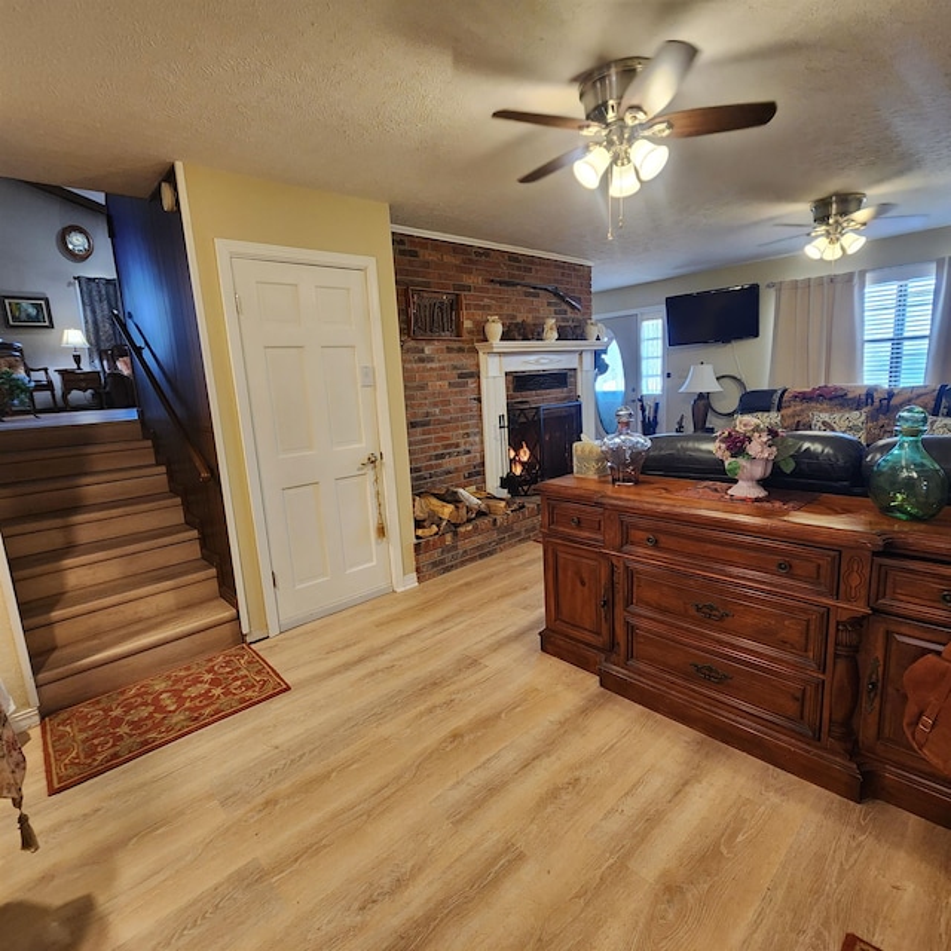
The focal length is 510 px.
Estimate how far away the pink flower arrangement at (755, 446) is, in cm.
186.9
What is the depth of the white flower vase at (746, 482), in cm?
189.6
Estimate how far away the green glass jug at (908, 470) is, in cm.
154.7
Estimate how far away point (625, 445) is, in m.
2.26
